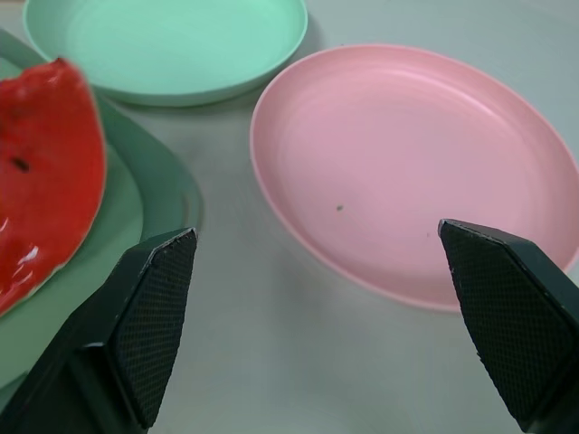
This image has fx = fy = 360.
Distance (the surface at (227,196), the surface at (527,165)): 0.19 meters
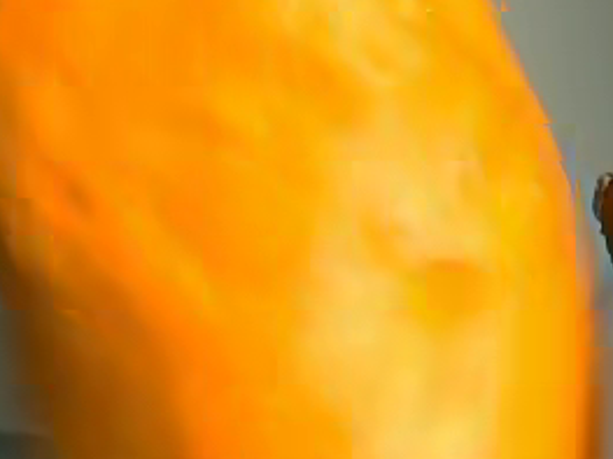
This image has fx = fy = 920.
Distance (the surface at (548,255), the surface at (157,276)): 0.03 meters
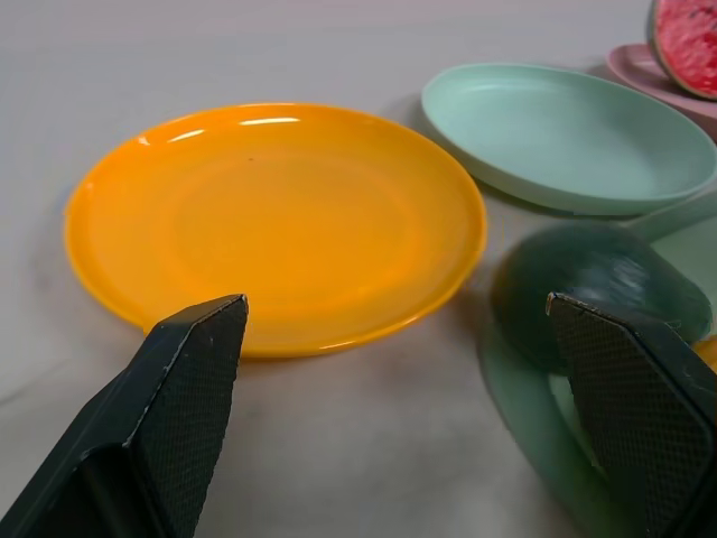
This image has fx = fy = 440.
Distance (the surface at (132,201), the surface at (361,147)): 0.13 meters
